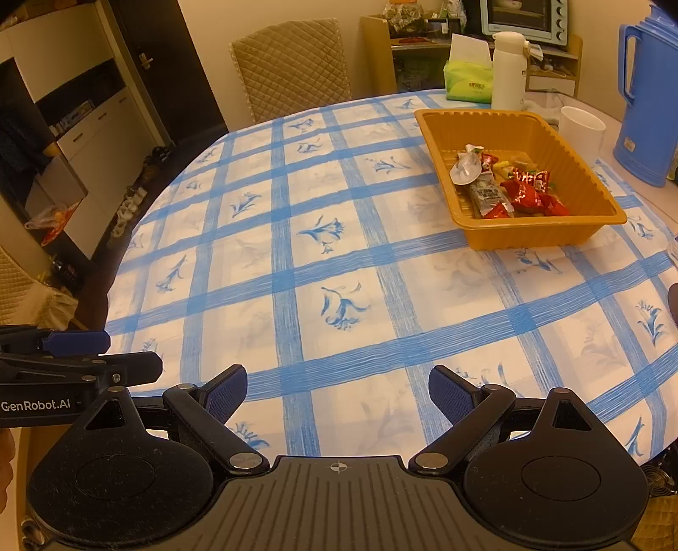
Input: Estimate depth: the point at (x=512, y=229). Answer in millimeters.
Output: It's roughly 277mm from the lens.
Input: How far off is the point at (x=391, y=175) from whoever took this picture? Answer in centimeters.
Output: Estimated at 43.0cm.
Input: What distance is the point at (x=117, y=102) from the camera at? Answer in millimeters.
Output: Estimated at 1878mm.
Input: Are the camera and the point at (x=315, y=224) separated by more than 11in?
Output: yes
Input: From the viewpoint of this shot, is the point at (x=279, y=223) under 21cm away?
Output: no
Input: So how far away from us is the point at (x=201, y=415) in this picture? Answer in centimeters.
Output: Roughly 7.3cm from the viewpoint.
